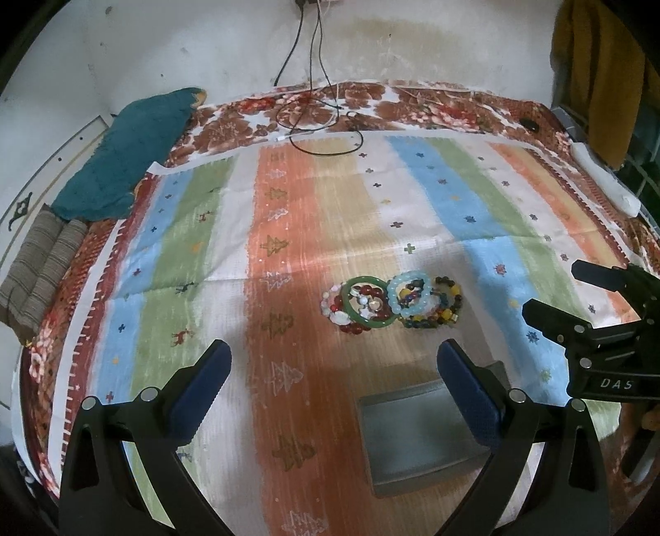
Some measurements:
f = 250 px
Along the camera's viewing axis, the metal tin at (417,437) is 0.212 m out.
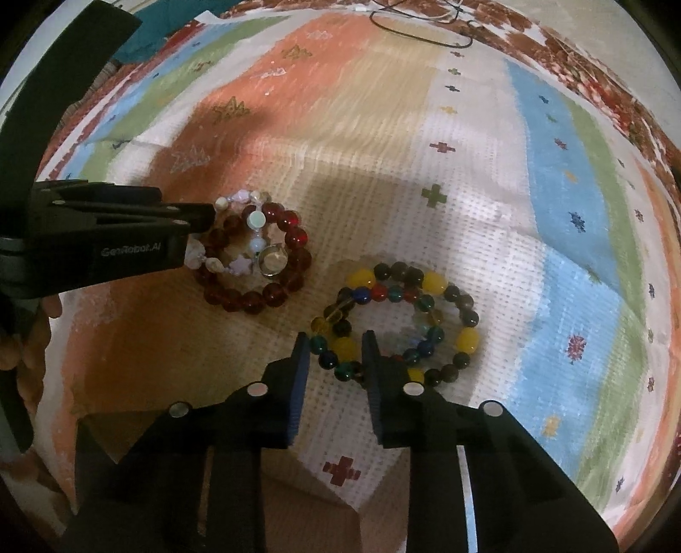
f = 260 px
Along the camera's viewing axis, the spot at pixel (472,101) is 0.202 m out.
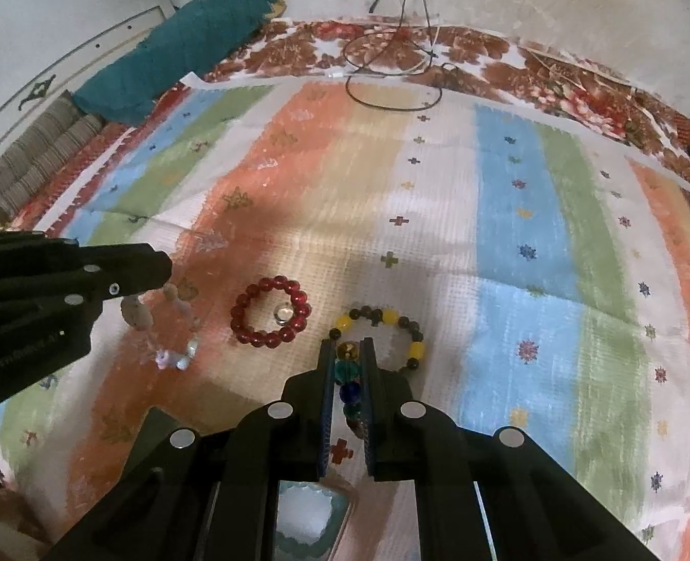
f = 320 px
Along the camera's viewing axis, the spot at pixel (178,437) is 0.066 m out.
